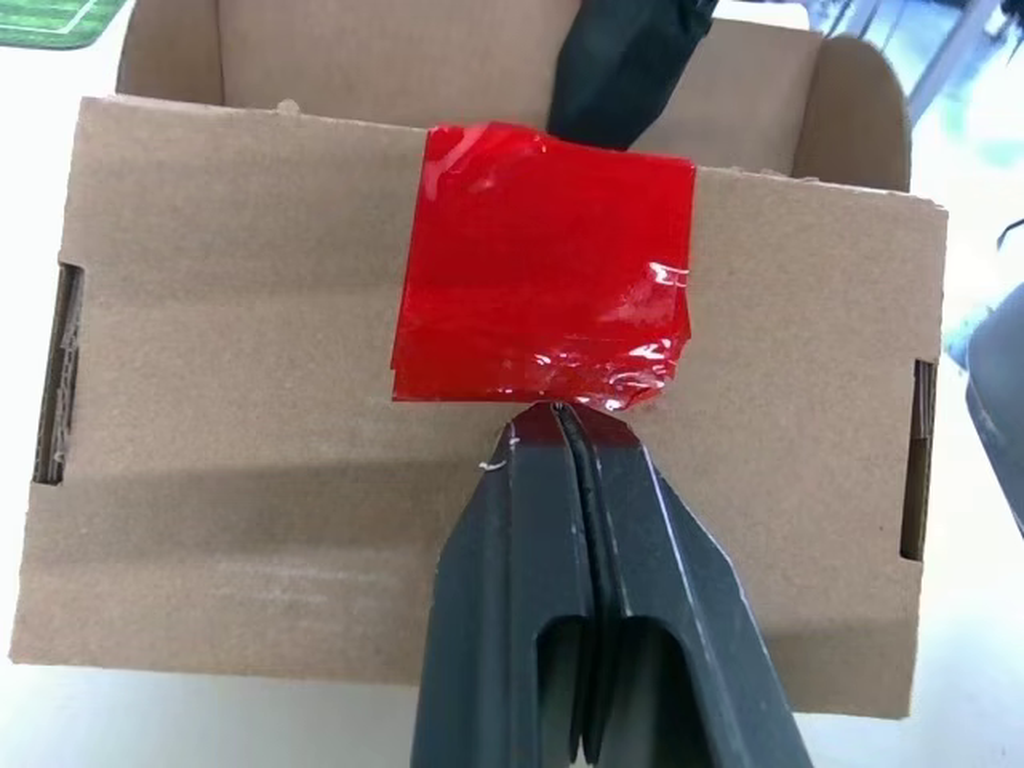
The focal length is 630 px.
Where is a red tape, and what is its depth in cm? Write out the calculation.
Position in the image: (548, 266)
Edge pixels: (408, 260), (689, 273)
Apparent size = sqrt((689 - 408)^2 + (273 - 260)^2) = 281 px
Physical size ≈ 4.6 cm
Distance from the camera = focal length * physical size / apparent size = 630 * 4.6 / 281 = 10.3 cm
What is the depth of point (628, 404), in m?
0.104
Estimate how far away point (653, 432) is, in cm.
10.4
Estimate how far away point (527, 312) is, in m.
0.103
